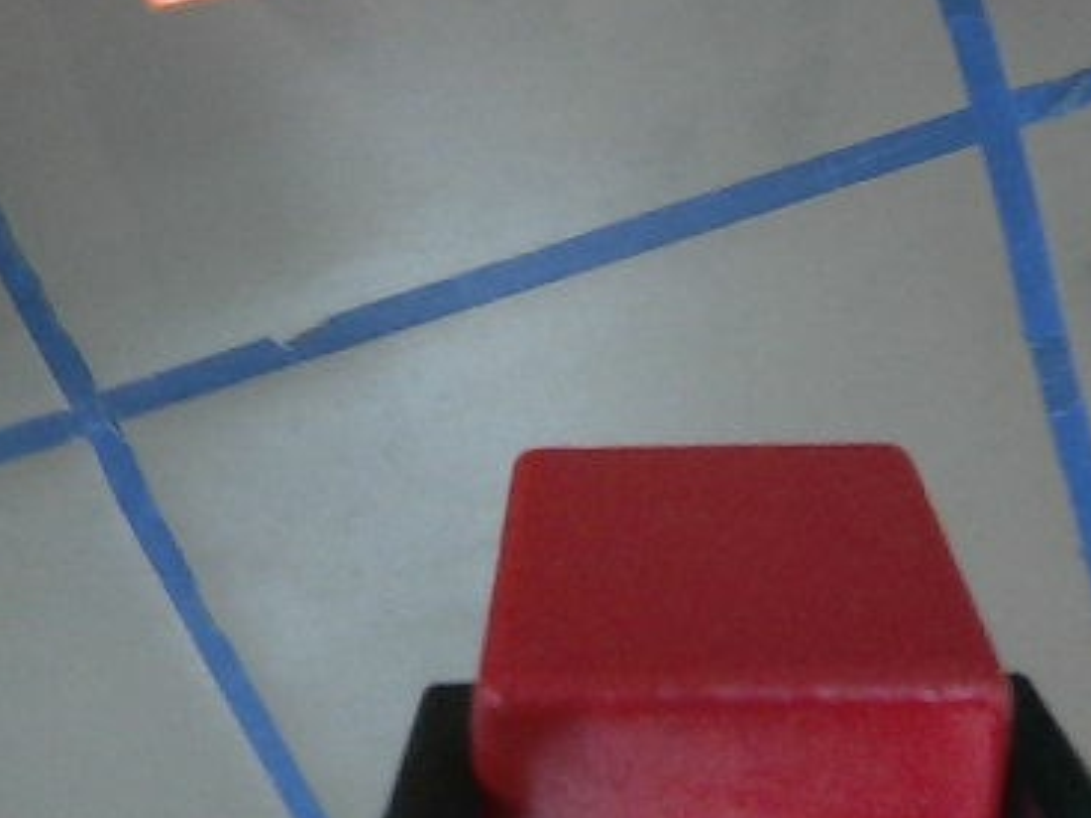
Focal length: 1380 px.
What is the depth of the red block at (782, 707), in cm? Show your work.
Real size ~ 4.8 cm
Edges: (477, 707), (1009, 707)
Size in the image = 1009 - 477 = 532 px
Depth = focal length * real size / size in the image = 1380 * 4.8 / 532 = 12.5 cm
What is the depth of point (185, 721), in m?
0.407
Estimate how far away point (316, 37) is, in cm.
33.0
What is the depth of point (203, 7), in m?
0.328
